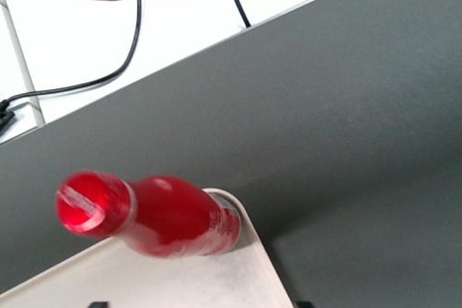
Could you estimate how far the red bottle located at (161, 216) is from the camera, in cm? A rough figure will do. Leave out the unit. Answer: 17
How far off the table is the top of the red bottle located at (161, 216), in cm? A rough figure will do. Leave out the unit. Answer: 19
